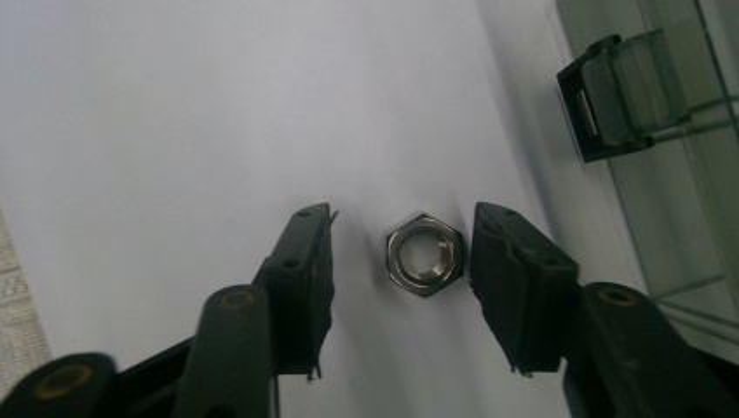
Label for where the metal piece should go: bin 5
Quick one: depth of point <588, 145>? Answer: ~10.3 centimeters
16 centimeters: is the steel hex nut at <424, 255> farther than that from the camera? Answer: No
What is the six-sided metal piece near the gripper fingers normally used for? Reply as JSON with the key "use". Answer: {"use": "screwing onto a bolt to fasten parts together"}
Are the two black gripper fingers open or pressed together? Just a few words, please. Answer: Open, with a gap between
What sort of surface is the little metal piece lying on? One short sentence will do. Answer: It is lying on a plain, white, flat surface.
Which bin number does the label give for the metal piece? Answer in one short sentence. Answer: The label says it should go in bin 5.
